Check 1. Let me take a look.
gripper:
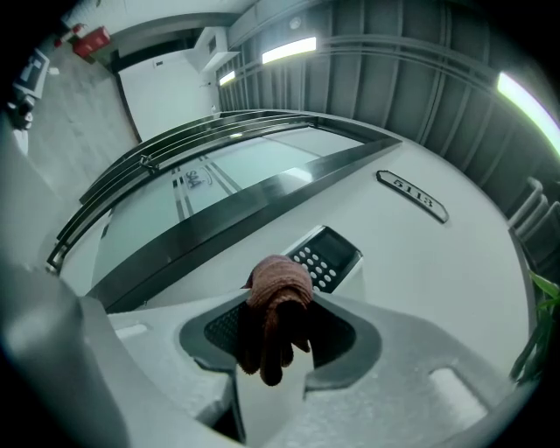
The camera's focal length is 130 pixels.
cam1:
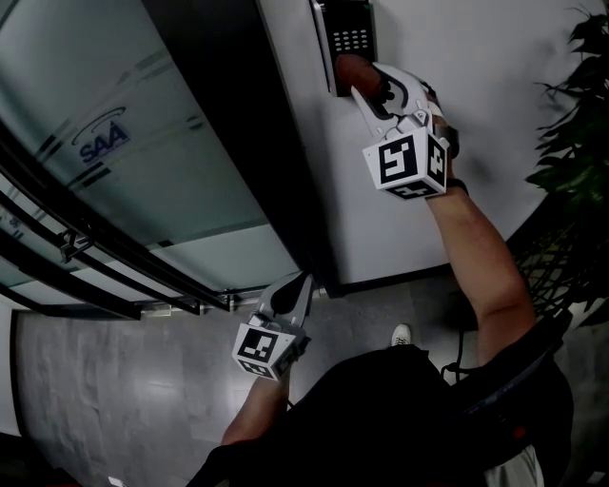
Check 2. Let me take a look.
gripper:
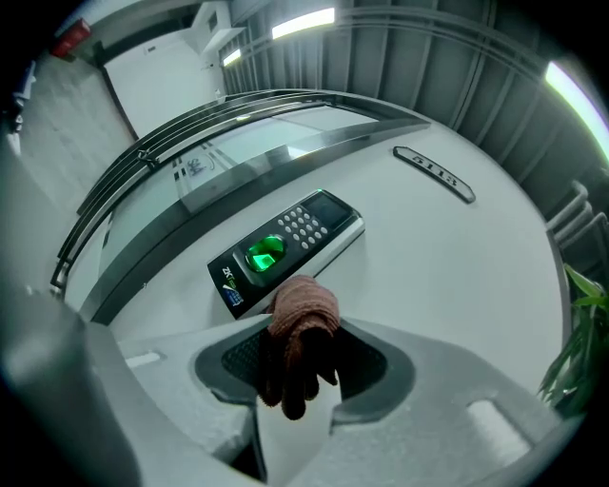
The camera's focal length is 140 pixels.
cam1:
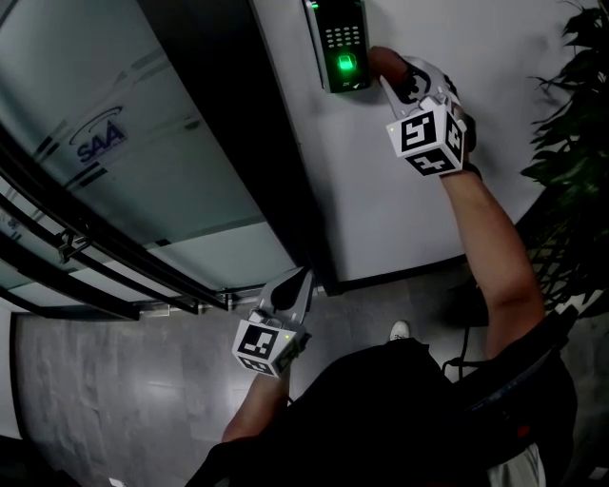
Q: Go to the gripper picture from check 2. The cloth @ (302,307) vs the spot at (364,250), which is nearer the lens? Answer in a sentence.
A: The nearer to the camera, of the cloth @ (302,307) and the spot at (364,250), is the cloth @ (302,307).
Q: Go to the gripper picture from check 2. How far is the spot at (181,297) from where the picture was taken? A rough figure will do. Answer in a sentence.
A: The depth of the spot at (181,297) is 15 centimeters.
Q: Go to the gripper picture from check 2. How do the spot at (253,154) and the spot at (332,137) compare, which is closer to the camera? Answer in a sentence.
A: Comparing the spot at (253,154) and the spot at (332,137), the smaller distance from the camera belongs to the spot at (332,137).
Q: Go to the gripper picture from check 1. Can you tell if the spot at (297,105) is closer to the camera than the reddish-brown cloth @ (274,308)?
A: No
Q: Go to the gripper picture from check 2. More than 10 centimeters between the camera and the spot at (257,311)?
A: Yes
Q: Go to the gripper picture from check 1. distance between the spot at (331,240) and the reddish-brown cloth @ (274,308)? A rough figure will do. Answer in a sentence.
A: The direct distance between the spot at (331,240) and the reddish-brown cloth @ (274,308) works out to 13 centimeters.
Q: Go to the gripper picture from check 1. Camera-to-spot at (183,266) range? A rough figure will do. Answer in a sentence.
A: The range from the camera to the spot at (183,266) is 17 centimeters.
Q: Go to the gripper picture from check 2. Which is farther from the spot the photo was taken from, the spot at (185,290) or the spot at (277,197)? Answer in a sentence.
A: Of the spot at (185,290) and the spot at (277,197), the camera is farther from the spot at (277,197).
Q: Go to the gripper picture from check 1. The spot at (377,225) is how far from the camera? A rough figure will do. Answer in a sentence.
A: From the lens, the spot at (377,225) is about 23 centimeters away.
